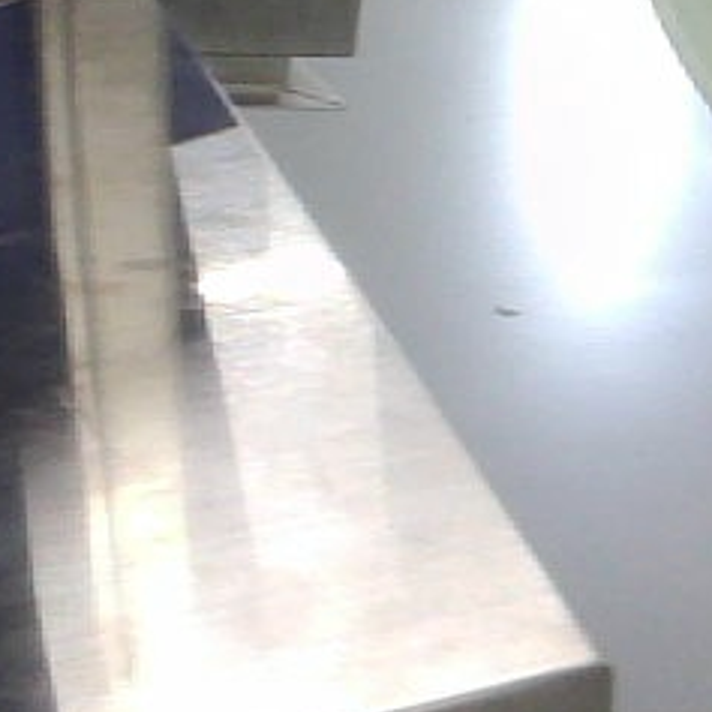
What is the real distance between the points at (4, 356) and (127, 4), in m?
0.40
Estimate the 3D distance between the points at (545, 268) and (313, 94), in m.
1.36
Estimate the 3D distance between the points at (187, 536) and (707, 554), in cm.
133.2
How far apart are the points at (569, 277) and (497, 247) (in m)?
0.19
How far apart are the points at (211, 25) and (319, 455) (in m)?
0.53
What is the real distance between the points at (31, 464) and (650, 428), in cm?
150.0
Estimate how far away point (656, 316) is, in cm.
202.0
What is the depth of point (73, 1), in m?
0.77
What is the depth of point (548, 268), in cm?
224.2
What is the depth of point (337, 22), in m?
0.87
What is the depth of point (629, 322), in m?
2.03
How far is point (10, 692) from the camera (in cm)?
28.1
